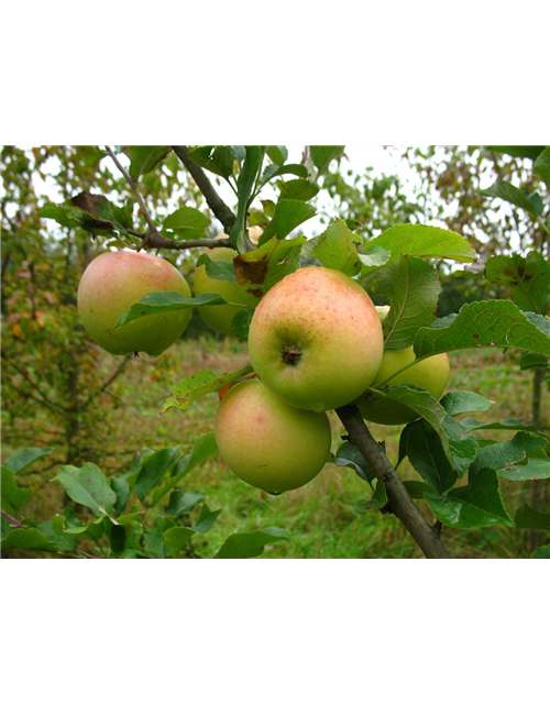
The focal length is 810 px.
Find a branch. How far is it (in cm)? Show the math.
Pixel: (391, 483)
Edges: (342, 406), (438, 557)
Span in pixels = √((438 − 342)² + (557 − 406)²) = 179 px
Actual span ≈ 9.5 cm
Depth = focal length × actual span / span in pixels = 810 × 9.5 / 179 = 43.0 cm
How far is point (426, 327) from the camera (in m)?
0.440
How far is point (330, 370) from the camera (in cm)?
40.7
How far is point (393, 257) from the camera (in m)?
0.440
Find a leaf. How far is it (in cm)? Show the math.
Pixel: (167, 305)
Edges: (119, 317), (243, 306)
Span in pixels = √((243 − 119)² + (317 − 306)²) = 124 px
Actual span ≈ 7.1 cm
Depth = focal length × actual span / span in pixels = 810 × 7.1 / 124 = 46.4 cm
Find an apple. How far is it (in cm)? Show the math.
Pixel: (316, 339)
Edges: (310, 267), (322, 409)
Span in pixels = √((322 − 310)² + (409 − 267)²) = 143 px
Actual span ≈ 7.3 cm
Depth = focal length × actual span / span in pixels = 810 × 7.3 / 143 = 41.3 cm
